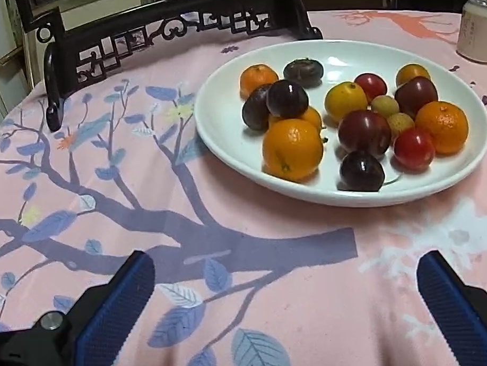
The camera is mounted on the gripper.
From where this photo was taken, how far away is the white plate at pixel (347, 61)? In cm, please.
approx. 36.4 cm
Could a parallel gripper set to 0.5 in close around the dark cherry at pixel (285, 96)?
no
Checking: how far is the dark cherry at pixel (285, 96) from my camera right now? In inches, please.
approx. 8.4 in
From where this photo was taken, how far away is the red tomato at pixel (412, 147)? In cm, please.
approx. 21.7 cm
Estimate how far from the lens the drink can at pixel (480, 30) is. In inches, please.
approx. 14.9 in
